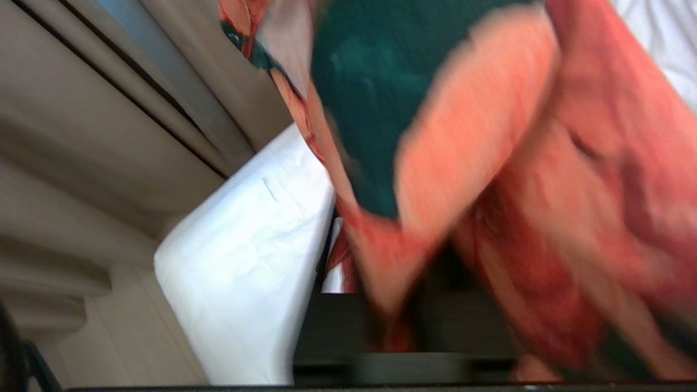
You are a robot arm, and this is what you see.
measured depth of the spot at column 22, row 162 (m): 1.038
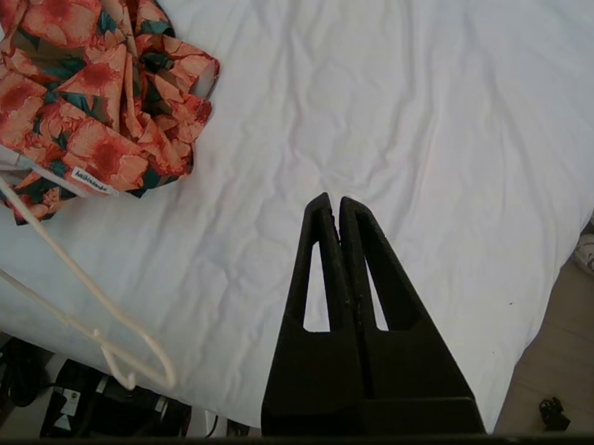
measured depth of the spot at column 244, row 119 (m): 0.583
